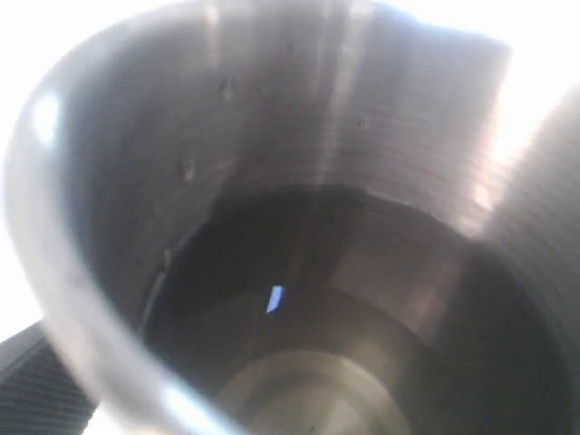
**What depth would a depth sensor at the camera report for point <572, 368> (centimeters)? Leave out the unit.**
8.2

**depth of point <76, 414>
I need it in centimeters. Leave out the unit.**
9.9

**How far is point <526, 366> away from point <33, 340> (centimeters)? Leave out the unit.**
10.1

**depth from camera for point <33, 340>
I need it in centimeters. Leave out the unit.**
8.8

**is point <28, 384> closer than 20 centimeters to the camera
Yes or no?**
yes

**Give an estimate of the distance between point <28, 384> and point <538, 386>. I need it in centimeters. Leave out the unit.**
9.8

